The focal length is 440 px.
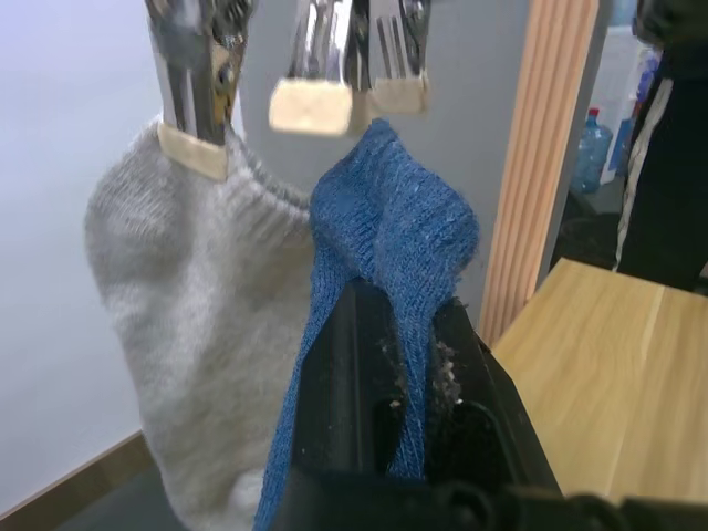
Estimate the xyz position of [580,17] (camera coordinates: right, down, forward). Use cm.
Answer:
(22.0, -24.1, 41.4)

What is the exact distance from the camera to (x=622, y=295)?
0.41m

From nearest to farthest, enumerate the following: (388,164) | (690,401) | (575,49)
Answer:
(388,164) < (690,401) < (575,49)

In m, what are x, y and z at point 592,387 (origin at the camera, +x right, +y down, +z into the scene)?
(0.178, 0.090, 0.321)

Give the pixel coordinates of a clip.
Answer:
(393, 56)

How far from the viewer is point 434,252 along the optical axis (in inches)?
2.97

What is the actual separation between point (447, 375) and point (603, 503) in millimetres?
25

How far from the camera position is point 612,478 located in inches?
10.15

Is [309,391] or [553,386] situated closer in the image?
[309,391]

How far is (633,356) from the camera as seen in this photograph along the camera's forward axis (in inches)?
13.46

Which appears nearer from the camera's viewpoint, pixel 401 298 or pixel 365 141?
pixel 401 298

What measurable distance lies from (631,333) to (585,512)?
37.5 cm

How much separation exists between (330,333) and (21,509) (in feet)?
3.49

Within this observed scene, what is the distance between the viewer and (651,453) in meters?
0.27

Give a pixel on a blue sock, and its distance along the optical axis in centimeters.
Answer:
(393, 237), 8.0 centimeters

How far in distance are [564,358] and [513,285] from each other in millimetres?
164

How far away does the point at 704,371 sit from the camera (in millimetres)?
317

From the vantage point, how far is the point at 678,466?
25.9cm

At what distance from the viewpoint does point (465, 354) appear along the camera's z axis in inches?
2.68
